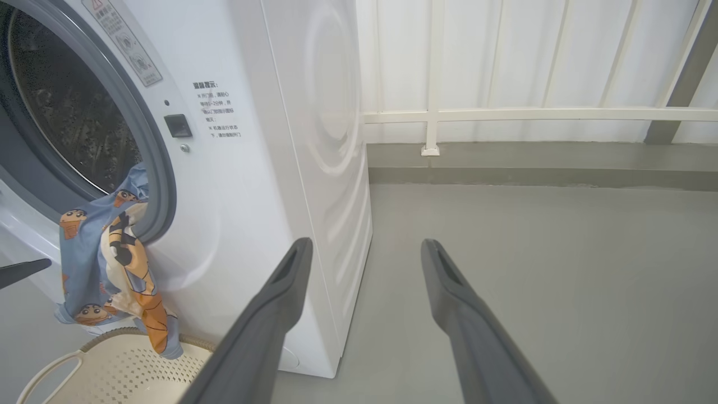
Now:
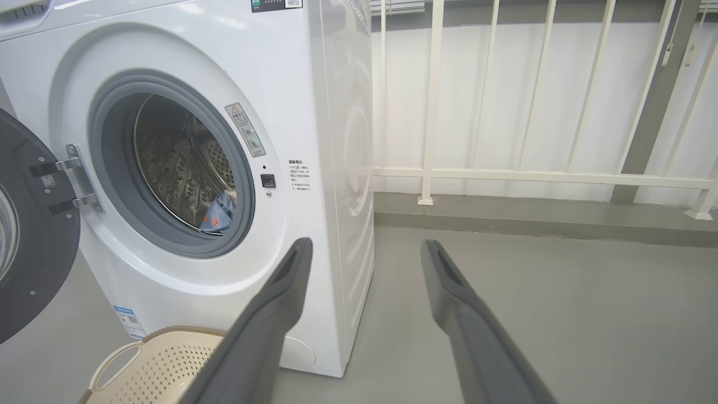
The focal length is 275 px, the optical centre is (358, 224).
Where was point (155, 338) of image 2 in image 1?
[97, 344]
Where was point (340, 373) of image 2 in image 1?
[330, 373]
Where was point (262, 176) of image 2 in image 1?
[168, 119]
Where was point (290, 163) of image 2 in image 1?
[197, 87]
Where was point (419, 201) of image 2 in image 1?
[424, 151]
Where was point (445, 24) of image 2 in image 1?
out of view
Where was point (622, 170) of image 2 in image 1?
[668, 102]
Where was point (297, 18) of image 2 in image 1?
out of view
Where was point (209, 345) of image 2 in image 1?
[166, 348]
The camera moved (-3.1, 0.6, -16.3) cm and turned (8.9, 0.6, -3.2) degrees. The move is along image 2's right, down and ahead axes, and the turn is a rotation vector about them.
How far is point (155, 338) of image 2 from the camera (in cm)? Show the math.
Same point in image 1: (97, 344)
Lens distortion: too large to triangulate
Depth by eye ≈ 57.8 cm
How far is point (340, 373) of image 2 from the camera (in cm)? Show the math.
Same point in image 1: (330, 373)
Lens distortion: small
With the camera's turn undone = (330, 373) rotated by (-8.9, -0.6, 3.2) degrees = (314, 432)
Disparity in y = 432 - 373 = 59 px
Pixels from centre = 432 - 224 = 208 px
Depth = (focal length * move down - pixels from centre * move ahead) / disparity = (275 * 0.6 - 208 * (-16.3)) / 59 = (165 - (-3390.4)) / 59 = 3555.4 / 59 = 60.3 cm
